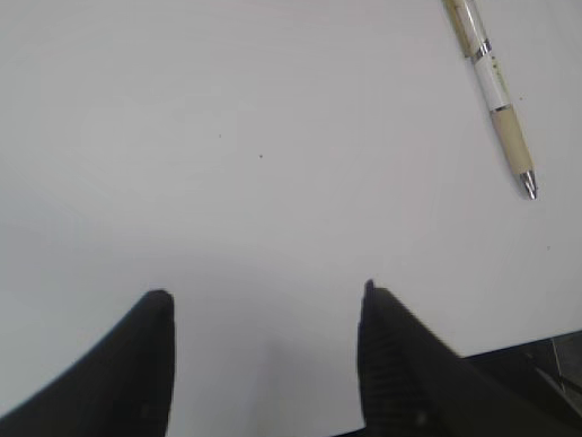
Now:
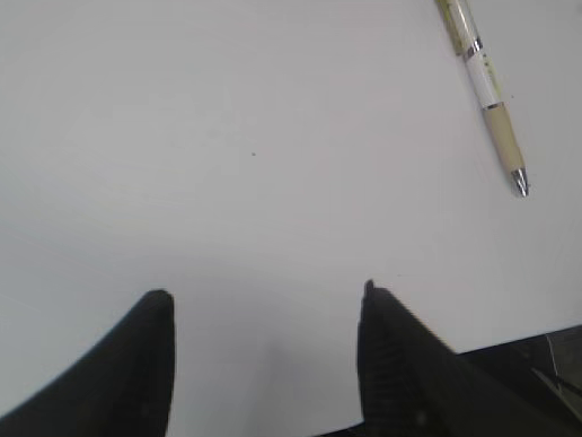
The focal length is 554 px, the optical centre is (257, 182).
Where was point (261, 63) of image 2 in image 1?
[268, 65]
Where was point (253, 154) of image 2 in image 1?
[260, 156]
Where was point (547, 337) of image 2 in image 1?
[552, 339]
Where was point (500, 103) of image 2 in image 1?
[508, 105]
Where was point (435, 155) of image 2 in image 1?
[443, 157]
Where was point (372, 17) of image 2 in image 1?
[380, 19]
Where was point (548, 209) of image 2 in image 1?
[557, 212]
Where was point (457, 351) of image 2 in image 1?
[460, 353]
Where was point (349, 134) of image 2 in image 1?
[356, 137]
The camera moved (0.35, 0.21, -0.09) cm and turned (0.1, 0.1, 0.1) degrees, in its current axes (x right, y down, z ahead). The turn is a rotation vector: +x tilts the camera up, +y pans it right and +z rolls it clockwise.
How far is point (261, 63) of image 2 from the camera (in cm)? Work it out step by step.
In image 1: (268, 65)
Lens distortion: small
With the camera's turn undone = (268, 65) rotated by (-0.1, -0.1, -0.1) degrees = (267, 66)
Disparity in x = 267 − 261 = 6 px, too small to triangulate
Estimated depth ≈ 31.8 cm
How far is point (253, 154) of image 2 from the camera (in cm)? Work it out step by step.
In image 1: (260, 156)
Lens distortion: small
With the camera's turn undone = (260, 156) rotated by (-0.1, -0.1, -0.1) degrees = (259, 157)
Disparity in x = 259 − 253 = 6 px, too small to triangulate
Estimated depth ≈ 31.3 cm
